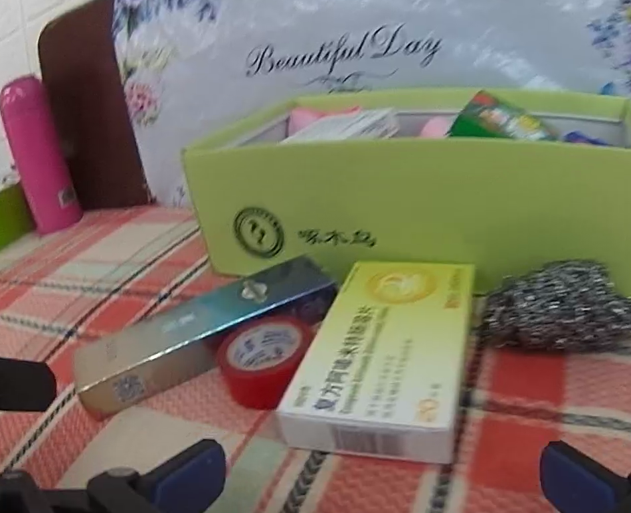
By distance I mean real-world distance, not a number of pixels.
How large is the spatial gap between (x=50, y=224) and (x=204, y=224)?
0.347 metres

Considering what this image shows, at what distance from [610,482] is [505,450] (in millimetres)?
91

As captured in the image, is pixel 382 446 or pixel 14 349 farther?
pixel 14 349

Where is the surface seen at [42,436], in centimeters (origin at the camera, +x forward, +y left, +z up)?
(22.0, 14.8, -8.8)

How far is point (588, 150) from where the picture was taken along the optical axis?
7.77 inches

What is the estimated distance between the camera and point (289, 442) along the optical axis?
187 mm

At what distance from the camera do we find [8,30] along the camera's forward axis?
56.4cm

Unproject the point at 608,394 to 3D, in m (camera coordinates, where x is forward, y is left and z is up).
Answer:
(0.181, -0.127, -0.057)

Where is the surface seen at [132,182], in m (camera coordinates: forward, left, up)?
(0.554, 0.217, 0.091)

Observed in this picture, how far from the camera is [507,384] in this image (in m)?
0.199

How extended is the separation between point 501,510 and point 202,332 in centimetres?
16.0

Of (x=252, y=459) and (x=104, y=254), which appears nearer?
(x=252, y=459)

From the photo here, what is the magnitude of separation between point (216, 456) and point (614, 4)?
38.0 cm

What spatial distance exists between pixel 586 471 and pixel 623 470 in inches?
3.20

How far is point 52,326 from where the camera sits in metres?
0.321

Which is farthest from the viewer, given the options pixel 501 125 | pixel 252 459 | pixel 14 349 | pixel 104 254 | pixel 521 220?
pixel 104 254

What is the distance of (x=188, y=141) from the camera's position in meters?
0.491

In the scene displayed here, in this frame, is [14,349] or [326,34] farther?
[326,34]

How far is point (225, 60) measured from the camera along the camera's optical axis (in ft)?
1.421

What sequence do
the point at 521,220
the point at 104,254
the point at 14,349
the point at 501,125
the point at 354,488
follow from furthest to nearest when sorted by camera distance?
the point at 104,254, the point at 14,349, the point at 501,125, the point at 521,220, the point at 354,488

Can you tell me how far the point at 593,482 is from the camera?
0.087 metres

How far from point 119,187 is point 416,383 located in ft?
1.615

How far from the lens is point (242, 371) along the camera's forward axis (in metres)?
0.212
